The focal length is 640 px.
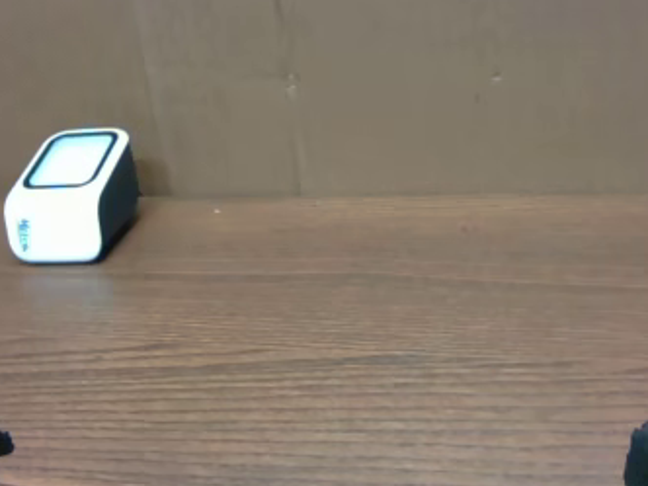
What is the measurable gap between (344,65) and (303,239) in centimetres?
17.0

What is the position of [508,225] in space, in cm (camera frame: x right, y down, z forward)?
(16.3, -1.6, 55.8)

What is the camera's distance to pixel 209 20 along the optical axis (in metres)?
0.598

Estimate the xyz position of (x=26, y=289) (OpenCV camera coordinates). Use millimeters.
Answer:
(-251, 39, 536)

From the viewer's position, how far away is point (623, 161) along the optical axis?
1.913ft

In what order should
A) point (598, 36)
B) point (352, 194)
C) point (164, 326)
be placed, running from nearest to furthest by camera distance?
point (164, 326) < point (598, 36) < point (352, 194)

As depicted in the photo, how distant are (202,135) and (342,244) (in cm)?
20.9

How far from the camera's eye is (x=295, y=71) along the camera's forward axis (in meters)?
0.605

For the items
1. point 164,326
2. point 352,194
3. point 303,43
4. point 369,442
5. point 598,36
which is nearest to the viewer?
point 369,442

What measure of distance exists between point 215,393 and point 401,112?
33.4 cm

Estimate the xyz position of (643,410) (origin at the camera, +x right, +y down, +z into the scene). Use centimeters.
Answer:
(17.4, 9.1, 34.7)

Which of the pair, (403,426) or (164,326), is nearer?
(403,426)

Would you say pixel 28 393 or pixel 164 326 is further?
pixel 164 326

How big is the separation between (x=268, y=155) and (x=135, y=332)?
0.849 ft

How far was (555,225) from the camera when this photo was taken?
0.549 m

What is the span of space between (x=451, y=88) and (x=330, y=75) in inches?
4.52

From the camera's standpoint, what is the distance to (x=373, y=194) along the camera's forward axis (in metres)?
0.650

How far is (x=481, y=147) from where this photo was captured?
0.604 m

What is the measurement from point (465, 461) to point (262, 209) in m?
0.368

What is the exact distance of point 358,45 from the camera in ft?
1.909

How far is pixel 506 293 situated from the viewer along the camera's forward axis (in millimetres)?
462

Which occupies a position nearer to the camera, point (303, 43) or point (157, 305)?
point (157, 305)

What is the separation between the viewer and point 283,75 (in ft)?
2.001
